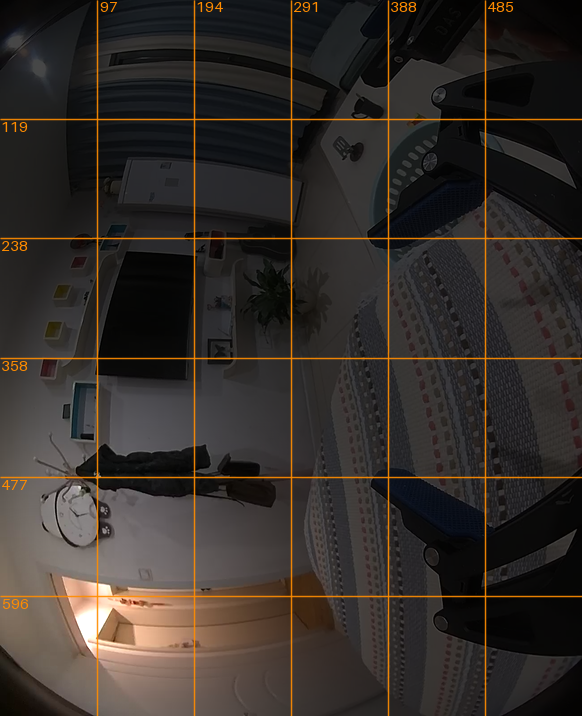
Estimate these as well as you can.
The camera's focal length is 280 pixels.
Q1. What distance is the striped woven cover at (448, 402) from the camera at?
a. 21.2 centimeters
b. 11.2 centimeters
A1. a

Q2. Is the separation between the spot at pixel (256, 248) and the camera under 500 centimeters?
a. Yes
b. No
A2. a

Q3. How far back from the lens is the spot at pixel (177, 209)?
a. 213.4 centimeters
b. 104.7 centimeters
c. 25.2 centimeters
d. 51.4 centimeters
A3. a

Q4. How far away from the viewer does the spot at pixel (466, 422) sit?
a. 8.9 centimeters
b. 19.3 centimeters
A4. b

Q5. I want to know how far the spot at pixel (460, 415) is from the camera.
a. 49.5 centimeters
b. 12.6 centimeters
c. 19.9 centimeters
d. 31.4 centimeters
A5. c

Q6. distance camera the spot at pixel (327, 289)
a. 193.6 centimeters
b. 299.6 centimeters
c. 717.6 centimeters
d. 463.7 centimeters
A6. a

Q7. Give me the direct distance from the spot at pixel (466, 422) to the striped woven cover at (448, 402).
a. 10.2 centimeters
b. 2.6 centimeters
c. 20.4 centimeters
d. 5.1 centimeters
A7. b

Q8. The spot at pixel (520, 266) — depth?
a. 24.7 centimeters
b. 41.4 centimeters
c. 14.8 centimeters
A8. c

